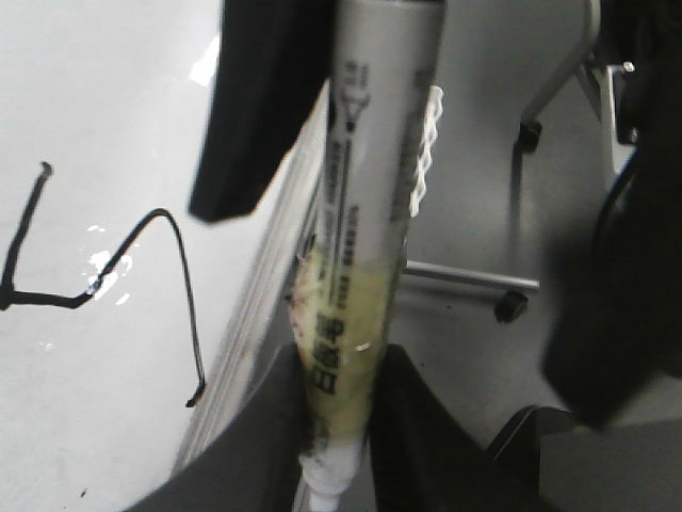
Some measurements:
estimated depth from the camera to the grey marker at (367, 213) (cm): 7.4
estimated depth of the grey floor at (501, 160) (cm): 138.9
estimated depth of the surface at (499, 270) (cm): 122.6
